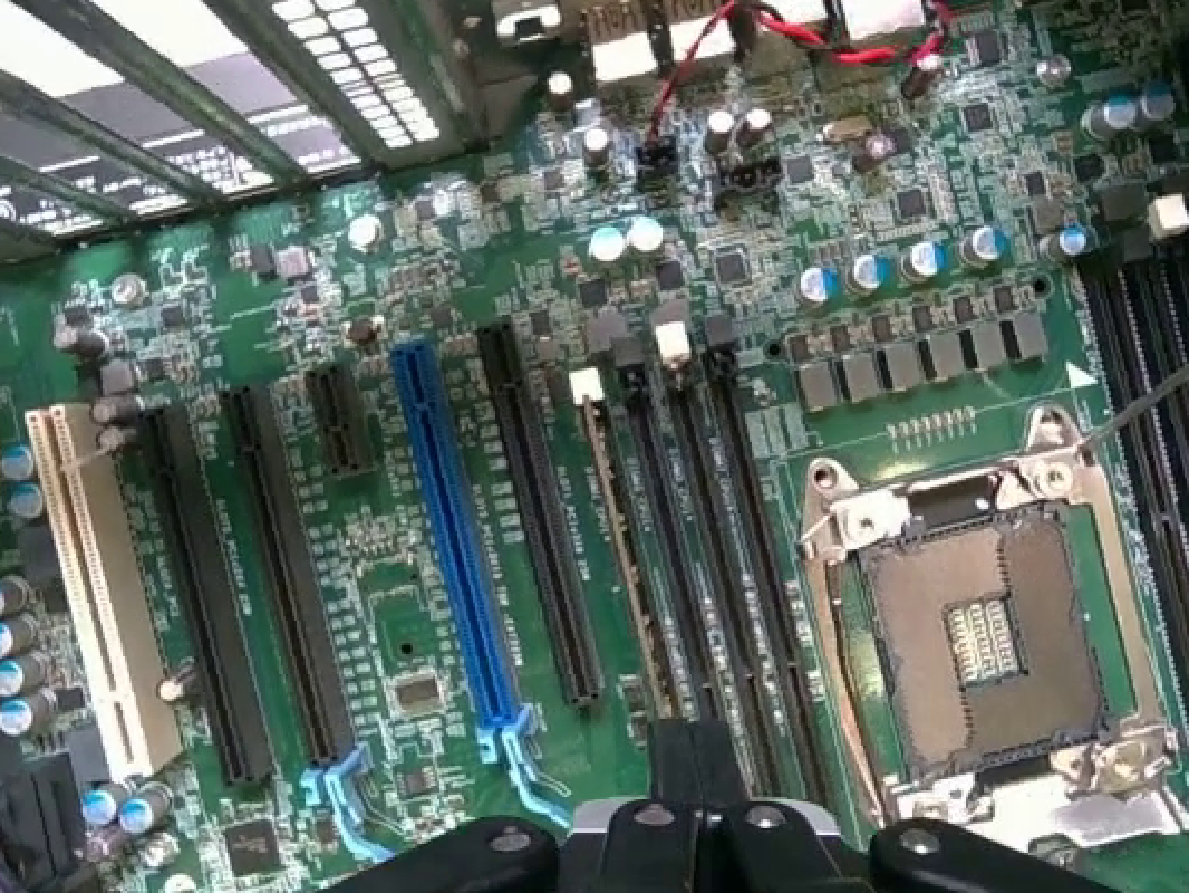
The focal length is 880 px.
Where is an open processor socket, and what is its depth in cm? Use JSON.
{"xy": [984, 641], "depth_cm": 21.2}
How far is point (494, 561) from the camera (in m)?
0.211
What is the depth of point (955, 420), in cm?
21.2
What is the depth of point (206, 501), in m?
0.208
